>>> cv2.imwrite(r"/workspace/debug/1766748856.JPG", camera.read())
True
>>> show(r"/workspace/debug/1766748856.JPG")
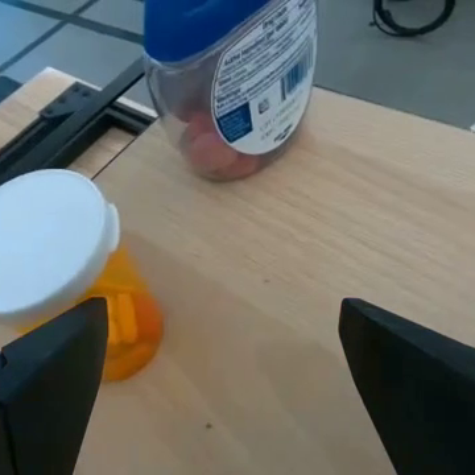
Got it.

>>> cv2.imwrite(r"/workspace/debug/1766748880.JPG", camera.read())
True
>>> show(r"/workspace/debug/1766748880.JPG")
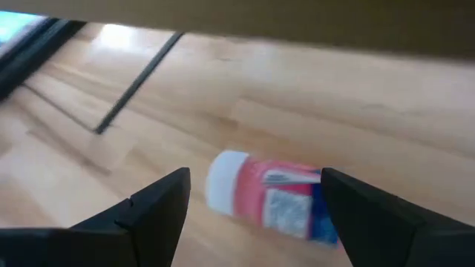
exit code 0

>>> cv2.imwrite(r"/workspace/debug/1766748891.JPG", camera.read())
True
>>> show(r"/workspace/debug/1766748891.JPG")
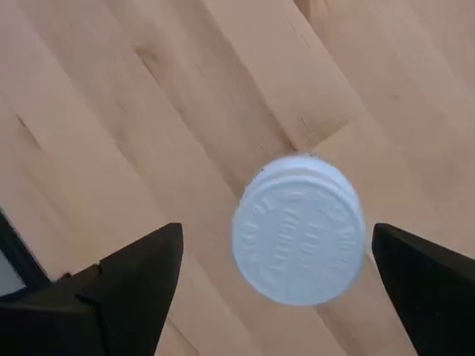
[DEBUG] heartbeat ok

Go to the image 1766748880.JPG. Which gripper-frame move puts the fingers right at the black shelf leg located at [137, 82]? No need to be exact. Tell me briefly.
11 cm to the left, 2 cm up and 16 cm forward in the gripper frame.
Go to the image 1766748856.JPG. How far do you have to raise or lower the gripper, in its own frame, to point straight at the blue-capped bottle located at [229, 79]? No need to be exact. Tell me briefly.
About 6 cm up.
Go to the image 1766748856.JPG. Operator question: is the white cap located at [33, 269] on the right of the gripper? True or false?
false
